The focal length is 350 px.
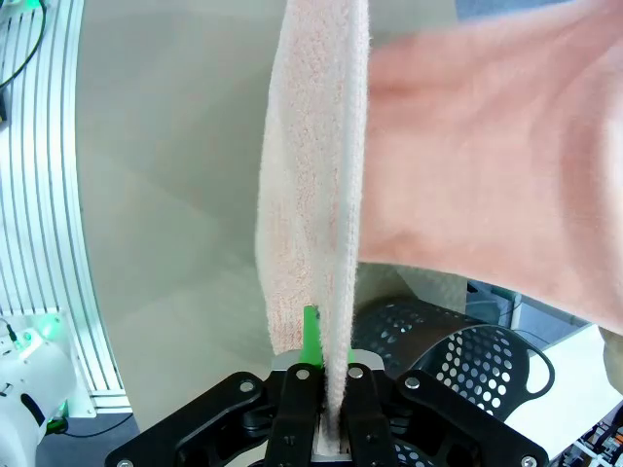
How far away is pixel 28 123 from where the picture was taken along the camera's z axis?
1.528 ft

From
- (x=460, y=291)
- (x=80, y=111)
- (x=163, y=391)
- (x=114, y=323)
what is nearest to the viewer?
(x=80, y=111)

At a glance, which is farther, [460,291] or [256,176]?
[460,291]

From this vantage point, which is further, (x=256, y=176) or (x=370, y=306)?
(x=370, y=306)

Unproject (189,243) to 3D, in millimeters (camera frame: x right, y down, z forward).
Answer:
(-166, 5, 454)

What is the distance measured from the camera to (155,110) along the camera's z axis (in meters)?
0.408

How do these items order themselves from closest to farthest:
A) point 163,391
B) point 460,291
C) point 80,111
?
point 80,111 < point 163,391 < point 460,291

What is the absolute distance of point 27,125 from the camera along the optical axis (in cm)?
46.6

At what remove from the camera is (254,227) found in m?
0.475

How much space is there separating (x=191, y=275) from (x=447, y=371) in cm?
44.4

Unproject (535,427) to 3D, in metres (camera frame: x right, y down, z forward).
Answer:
(0.678, 0.571, 0.811)

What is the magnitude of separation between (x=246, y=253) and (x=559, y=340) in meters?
0.848

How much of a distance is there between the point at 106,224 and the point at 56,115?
27.7 centimetres

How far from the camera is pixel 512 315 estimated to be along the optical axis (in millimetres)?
1812

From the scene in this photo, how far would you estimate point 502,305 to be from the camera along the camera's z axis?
1770mm

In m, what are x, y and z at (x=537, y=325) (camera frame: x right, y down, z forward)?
(1.442, 0.547, 1.899)

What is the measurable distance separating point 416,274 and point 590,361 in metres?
0.846

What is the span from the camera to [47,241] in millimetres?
514

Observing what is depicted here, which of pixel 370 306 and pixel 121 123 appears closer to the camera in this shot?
pixel 121 123

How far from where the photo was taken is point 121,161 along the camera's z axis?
1.339ft

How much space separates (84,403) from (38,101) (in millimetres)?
602

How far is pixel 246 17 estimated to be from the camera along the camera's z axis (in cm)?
41.5

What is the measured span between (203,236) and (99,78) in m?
0.268
